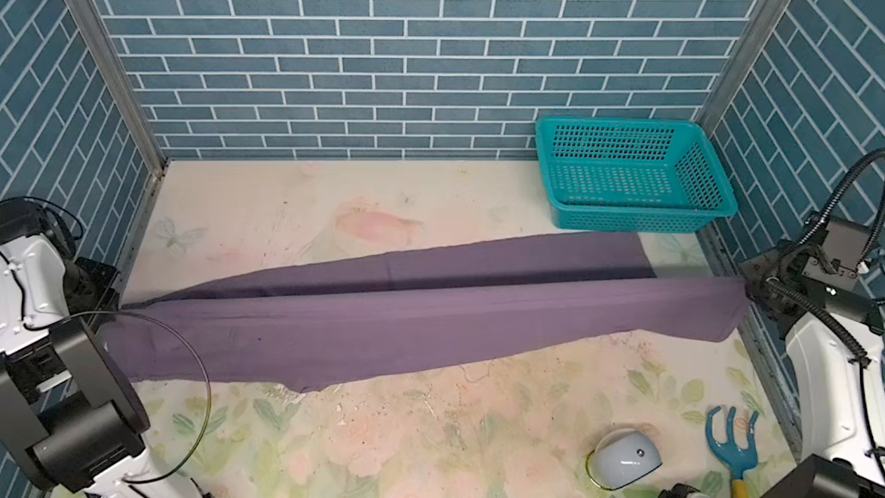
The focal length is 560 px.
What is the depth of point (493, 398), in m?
0.899
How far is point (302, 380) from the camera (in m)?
0.904
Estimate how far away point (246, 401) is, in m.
0.893
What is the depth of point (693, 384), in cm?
91.6
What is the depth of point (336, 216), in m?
1.131
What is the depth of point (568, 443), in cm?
85.7
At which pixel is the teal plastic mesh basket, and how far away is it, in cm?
(595, 174), 122.5 cm
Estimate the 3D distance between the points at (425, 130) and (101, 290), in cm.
69.8
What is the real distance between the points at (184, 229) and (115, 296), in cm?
33.5
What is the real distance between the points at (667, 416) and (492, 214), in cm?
48.0
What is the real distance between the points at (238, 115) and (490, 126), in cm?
54.0
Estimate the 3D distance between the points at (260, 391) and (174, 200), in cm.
48.4
